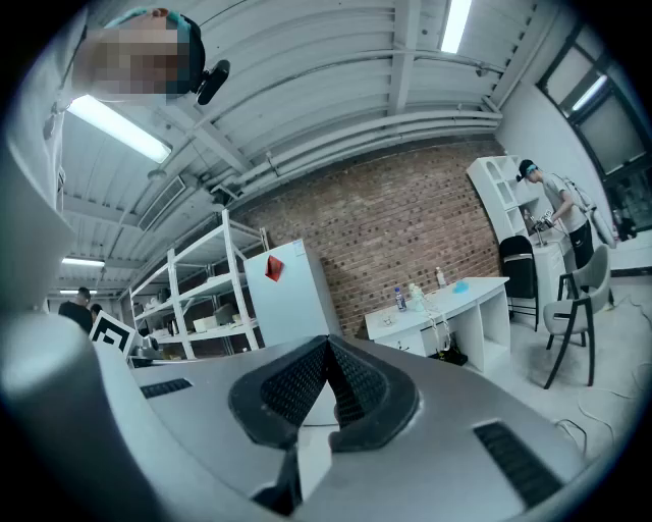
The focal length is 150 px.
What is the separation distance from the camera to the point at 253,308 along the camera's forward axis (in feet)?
5.256

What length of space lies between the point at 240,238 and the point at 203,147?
113.2cm

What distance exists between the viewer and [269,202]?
1.823 m

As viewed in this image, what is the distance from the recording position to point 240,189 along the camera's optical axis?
161.2 centimetres

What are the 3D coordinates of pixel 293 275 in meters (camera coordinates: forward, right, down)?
(1.039, -0.230, 0.104)

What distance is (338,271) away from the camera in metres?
1.594

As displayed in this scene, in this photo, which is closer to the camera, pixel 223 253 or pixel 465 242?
pixel 465 242

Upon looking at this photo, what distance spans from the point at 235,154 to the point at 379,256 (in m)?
1.926

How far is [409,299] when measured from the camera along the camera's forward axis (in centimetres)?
143.9

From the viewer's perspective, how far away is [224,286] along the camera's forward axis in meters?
1.325

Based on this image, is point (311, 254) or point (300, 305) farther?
point (311, 254)

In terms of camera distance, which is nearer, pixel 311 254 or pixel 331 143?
pixel 311 254

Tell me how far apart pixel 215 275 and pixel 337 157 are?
216.9 cm

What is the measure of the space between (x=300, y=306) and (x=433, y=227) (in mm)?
1538

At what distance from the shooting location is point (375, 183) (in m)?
1.600

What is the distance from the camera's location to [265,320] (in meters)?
1.048

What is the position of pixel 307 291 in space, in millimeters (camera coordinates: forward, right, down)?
(1015, -136, 203)

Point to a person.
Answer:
(556,209)
